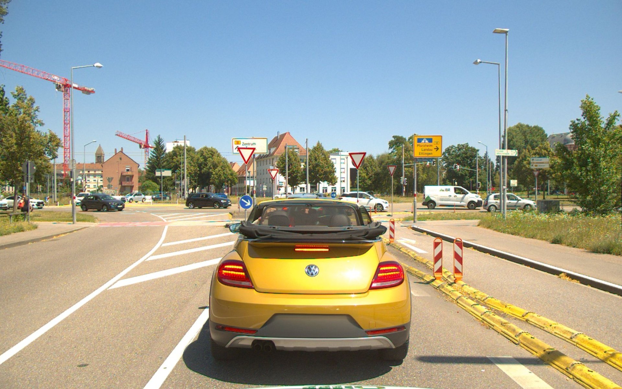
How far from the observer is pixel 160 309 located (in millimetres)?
6945

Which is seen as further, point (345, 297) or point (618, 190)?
point (618, 190)

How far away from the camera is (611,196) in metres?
24.8

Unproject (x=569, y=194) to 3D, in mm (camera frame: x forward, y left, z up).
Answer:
(25809, -12479, -134)

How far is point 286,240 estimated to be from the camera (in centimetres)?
451

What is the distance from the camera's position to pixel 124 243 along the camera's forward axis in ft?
56.2

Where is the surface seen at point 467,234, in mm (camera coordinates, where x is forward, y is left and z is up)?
(18518, -5361, -1443)

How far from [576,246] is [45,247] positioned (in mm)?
15858

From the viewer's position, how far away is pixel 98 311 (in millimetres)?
6818

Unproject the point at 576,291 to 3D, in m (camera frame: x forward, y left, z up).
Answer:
(8.47, -4.22, -1.54)

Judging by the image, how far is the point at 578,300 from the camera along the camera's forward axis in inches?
305

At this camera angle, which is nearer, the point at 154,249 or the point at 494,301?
the point at 494,301

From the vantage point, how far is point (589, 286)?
29.4ft

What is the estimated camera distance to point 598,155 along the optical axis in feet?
81.0

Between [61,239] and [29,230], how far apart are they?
12.2 feet

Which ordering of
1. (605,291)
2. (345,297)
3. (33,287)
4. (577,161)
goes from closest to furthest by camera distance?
(345,297) → (605,291) → (33,287) → (577,161)

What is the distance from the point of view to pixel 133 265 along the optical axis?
11.5 metres

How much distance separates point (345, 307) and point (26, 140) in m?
40.2

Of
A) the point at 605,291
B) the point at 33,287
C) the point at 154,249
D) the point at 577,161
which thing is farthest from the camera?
the point at 577,161

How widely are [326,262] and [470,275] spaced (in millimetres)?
6411

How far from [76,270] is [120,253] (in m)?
3.25

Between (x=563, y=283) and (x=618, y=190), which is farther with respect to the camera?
(x=618, y=190)

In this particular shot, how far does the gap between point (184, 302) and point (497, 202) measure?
114 ft
